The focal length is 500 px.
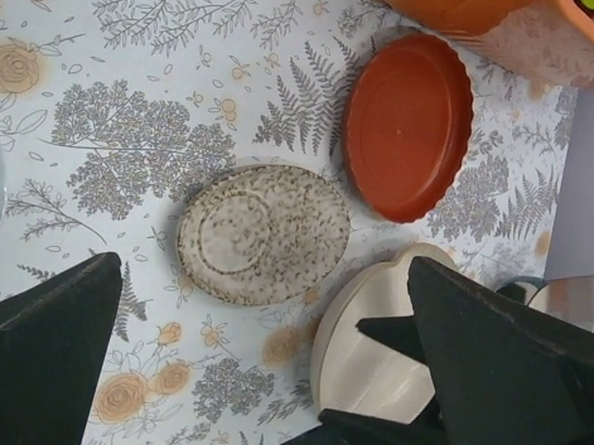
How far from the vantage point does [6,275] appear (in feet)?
0.95

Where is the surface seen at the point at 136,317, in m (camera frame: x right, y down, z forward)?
(-0.115, 0.068, 0.352)

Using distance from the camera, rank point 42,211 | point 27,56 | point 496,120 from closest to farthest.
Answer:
point 27,56 → point 42,211 → point 496,120

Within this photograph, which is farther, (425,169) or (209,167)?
(425,169)

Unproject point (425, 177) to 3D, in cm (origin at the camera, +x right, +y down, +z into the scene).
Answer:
(13.1, -4.7, 51.3)

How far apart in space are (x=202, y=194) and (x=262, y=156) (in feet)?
0.22

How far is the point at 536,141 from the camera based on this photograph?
25.23 inches

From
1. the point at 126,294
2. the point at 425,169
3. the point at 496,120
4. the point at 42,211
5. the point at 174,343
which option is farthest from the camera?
the point at 496,120

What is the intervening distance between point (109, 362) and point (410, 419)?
351 millimetres

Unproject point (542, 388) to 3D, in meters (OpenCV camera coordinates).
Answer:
(0.039, 0.026, 0.081)

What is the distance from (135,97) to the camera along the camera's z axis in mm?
310

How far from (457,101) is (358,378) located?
11.48 inches

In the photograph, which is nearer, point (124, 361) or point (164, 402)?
point (124, 361)

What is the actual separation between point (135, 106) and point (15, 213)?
0.10 meters

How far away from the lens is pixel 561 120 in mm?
669

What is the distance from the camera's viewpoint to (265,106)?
0.37m

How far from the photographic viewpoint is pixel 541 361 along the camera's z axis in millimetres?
81

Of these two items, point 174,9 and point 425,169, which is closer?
point 174,9

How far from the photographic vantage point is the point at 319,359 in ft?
1.44

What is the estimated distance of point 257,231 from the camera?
39.2cm

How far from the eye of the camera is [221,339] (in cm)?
40.6

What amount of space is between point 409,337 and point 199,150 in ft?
0.67

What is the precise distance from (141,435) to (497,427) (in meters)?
0.35
